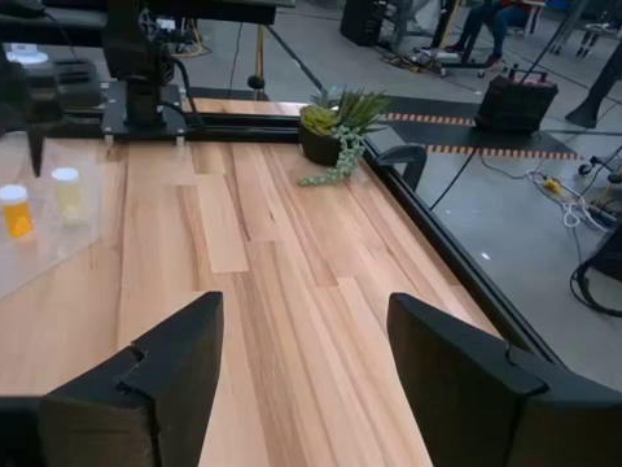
Operator: If I'm looking through this camera, how far away is the bottles at x=13, y=209? Use a full sentence.
Robot: The z-distance from the camera to the bottles at x=13, y=209 is 1.3 feet.
Operator: Kindly provide the distance between pixel x=511, y=275 and the bottles at x=13, y=209. Use a full sentence.
Robot: The distance of pixel x=511, y=275 from the bottles at x=13, y=209 is about 6.7 feet.
Operator: Is pixel x=438, y=46 located more distant from the camera compared to pixel x=87, y=266? (yes/no)
Robot: yes
Operator: Depth to pixel x=511, y=275, please. Use a full sentence.
Robot: Looking through the camera, pixel x=511, y=275 is about 6.6 feet away.
Operator: In this picture, how far from the camera is pixel x=575, y=73? Use a full sentence.
Robot: From the lens, pixel x=575, y=73 is about 16.4 feet away.
